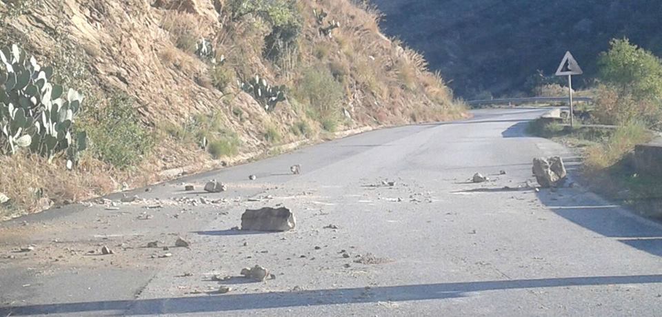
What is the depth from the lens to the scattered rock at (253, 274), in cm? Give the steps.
Edge pixels: (241, 269), (269, 277)
True size across the view ≈ 25.7 cm
Apparent size = sqrt((269 - 241)^2 + (277 - 269)^2) = 29 px
Focal length ≈ 920 px
Distance from the camera = focal length * true size / apparent size = 920 * 25.7 / 29 = 815.3 cm
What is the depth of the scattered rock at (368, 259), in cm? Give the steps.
Edge pixels: (353, 260), (388, 260)
True size across the view ≈ 34.1 cm
Apparent size = 388 - 353 = 35 px
Distance from the camera = focal length * true size / apparent size = 920 * 34.1 / 35 = 896.3 cm
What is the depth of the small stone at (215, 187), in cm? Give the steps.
Edge pixels: (204, 187), (226, 187)
True size across the view ≈ 36.5 cm
Apparent size = 226 - 204 = 22 px
Distance from the camera = focal length * true size / apparent size = 920 * 36.5 / 22 = 1526.4 cm
